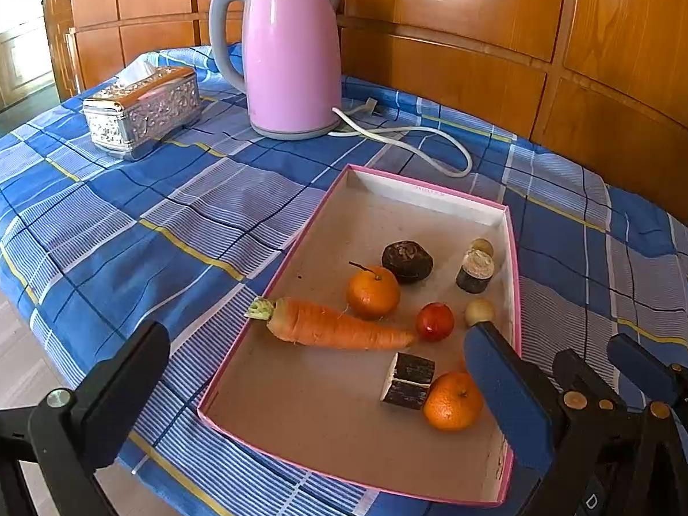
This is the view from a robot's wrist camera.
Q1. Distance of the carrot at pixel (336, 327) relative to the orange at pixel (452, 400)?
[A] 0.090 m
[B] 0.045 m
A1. A

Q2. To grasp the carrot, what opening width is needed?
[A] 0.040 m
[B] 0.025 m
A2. B

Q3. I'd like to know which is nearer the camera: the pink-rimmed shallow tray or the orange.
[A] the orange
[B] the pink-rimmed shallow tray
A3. A

